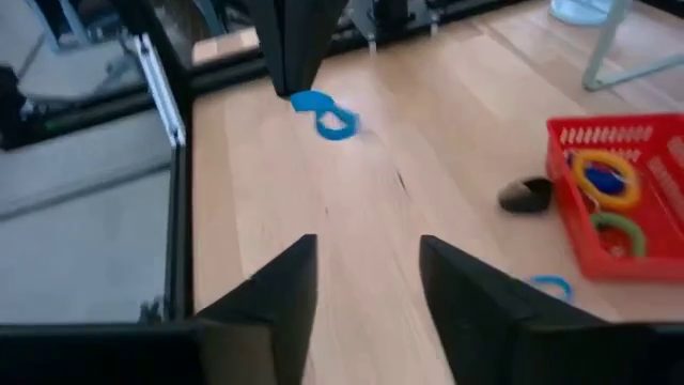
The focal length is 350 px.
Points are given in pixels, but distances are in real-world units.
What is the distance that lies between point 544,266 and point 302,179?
25.6 cm

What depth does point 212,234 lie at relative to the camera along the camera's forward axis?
0.373 m

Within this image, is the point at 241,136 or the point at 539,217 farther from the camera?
the point at 241,136

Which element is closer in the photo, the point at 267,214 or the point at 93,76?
the point at 267,214

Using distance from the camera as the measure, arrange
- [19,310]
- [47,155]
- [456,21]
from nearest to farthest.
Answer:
[456,21] → [19,310] → [47,155]

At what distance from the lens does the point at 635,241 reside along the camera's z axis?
0.275 meters

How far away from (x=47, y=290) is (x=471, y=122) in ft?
5.511

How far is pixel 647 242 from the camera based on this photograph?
0.294m

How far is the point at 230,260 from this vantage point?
1.143 ft

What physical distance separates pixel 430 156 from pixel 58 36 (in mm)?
2310

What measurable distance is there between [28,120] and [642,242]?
29.91 inches

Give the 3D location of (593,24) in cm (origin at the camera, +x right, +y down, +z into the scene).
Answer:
(37.6, -24.8, 51.1)

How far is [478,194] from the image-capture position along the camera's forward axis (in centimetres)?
35.4

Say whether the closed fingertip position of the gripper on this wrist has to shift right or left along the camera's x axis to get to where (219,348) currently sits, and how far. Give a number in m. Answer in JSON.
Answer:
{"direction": "left", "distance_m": 0.024}

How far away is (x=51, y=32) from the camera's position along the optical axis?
182.2 cm

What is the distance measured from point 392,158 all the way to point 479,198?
0.105 metres

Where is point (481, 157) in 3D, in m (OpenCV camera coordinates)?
(0.156, -0.037, 0.383)

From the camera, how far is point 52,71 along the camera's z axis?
255.5 cm

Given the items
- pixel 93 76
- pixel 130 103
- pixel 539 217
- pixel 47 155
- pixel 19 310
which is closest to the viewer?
pixel 539 217

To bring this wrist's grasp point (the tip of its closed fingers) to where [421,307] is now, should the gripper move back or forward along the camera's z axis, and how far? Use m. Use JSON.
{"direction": "forward", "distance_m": 0.180}

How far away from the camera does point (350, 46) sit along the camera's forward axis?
22.08 inches

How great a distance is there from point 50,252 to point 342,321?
172.7 centimetres

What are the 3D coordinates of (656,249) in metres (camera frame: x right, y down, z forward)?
(0.264, 0.049, 0.288)

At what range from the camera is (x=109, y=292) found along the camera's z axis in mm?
1307

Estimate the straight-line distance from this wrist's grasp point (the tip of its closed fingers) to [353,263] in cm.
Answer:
22.1

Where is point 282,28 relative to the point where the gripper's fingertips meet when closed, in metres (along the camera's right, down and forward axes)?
(-0.032, -0.077, 0.016)

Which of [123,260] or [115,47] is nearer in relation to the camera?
[123,260]
